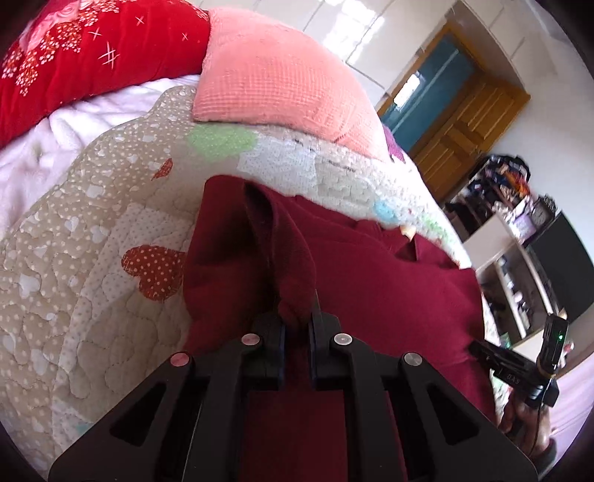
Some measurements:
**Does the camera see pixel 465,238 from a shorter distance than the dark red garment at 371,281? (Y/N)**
N

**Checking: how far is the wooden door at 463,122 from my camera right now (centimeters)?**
Estimated at 192.0 centimeters.

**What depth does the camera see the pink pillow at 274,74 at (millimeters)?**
About 265 millimeters.

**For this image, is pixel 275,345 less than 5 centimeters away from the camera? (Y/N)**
N

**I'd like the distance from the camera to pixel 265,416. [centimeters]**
I'd say 9.8 centimeters.

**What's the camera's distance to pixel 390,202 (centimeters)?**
Pixel 390,202 sits about 38.1 centimeters away.

